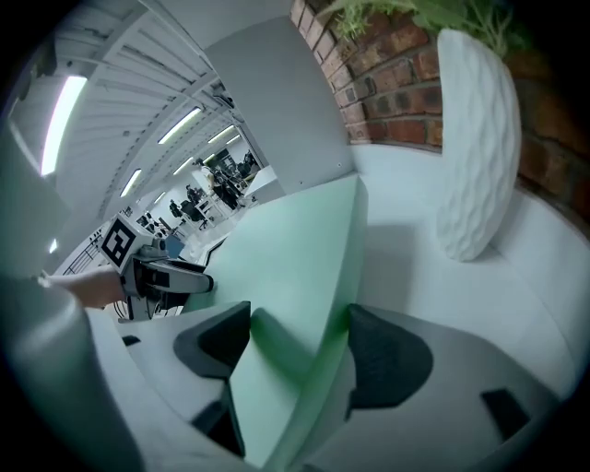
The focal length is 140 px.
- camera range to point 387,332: 2 in
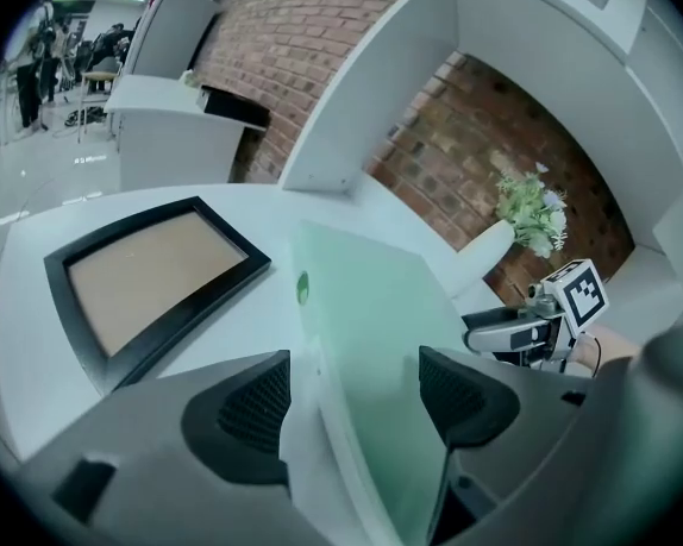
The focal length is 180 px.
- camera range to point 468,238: 16 in
